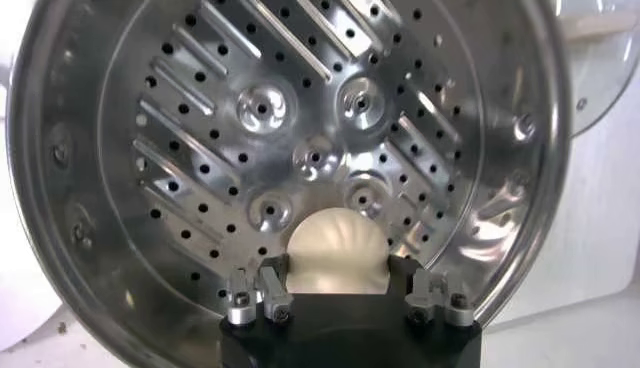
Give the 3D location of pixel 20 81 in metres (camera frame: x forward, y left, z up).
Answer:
(0.136, 0.126, 0.043)

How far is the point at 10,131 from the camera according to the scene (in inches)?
5.37

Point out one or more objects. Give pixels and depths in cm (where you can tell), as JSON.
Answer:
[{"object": "perforated tray", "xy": [200, 150], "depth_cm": 21.9}, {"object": "baozi", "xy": [335, 245]}]

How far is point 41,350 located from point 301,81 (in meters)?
0.418

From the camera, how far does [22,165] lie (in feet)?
0.463

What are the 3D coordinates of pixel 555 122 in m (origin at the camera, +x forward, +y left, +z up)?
(0.201, -0.143, 0.039)

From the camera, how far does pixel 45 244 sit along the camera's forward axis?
0.489ft

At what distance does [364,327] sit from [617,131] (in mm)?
564

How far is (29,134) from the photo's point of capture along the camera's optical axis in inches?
5.59

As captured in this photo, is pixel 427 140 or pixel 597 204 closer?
pixel 427 140

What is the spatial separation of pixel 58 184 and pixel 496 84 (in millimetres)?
281

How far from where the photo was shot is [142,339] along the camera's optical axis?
7.15 inches

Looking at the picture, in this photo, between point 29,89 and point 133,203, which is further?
point 133,203

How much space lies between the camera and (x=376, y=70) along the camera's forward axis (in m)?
0.235

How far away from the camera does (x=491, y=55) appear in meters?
0.233

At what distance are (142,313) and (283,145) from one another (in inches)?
5.42

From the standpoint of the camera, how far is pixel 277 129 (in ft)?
0.747

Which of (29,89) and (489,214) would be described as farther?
(489,214)
